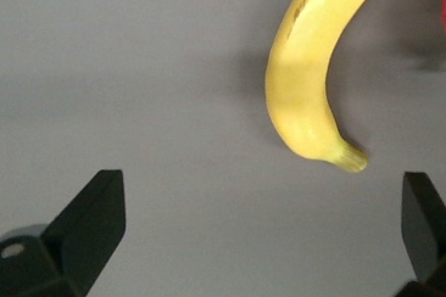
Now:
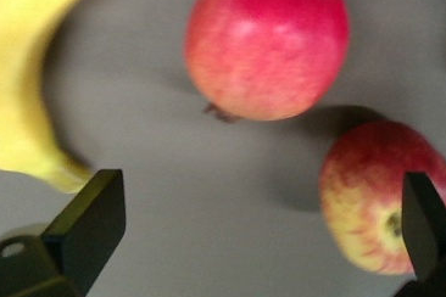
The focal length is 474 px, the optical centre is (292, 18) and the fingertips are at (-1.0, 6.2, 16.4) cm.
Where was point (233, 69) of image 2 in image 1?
out of view
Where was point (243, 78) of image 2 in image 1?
out of view
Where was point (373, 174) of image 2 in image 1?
out of view
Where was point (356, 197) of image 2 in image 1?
out of view
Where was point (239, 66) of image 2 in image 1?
out of view
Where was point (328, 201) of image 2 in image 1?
out of view
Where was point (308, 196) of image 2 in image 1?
out of view
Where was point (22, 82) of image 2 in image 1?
[324, 84]
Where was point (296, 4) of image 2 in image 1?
out of view
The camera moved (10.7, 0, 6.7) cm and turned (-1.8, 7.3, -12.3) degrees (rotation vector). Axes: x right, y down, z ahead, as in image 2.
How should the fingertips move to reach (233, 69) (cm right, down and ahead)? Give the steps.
In image 1: out of view, so can't triangulate
Depth ≈ 19.2 cm
Right of the camera = (x - centre x) * depth / focal length = (233 - 292) * 19.2 / 474 = -2.4 cm
Down from the camera = (y - centre y) * depth / focal length = (69 - 18) * 19.2 / 474 = 2.1 cm
Offset = (right, down, depth) - fingertips = (-2.4, 2.1, 19.2) - (-1.0, 6.2, 16.4) = (-1.4, -4.1, 2.8) cm
Between the fingers? no
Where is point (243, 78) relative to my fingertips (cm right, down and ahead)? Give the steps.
In image 1: out of view, so can't triangulate
Depth ≈ 19.3 cm
Right of the camera = (x - centre x) * depth / focal length = (243 - 292) * 19.3 / 474 = -2.0 cm
Down from the camera = (y - centre y) * depth / focal length = (78 - 18) * 19.3 / 474 = 2.4 cm
Offset = (right, down, depth) - fingertips = (-2.0, 2.4, 19.3) - (-1.0, 6.2, 16.4) = (-1.0, -3.8, 2.9) cm
Between the fingers? no
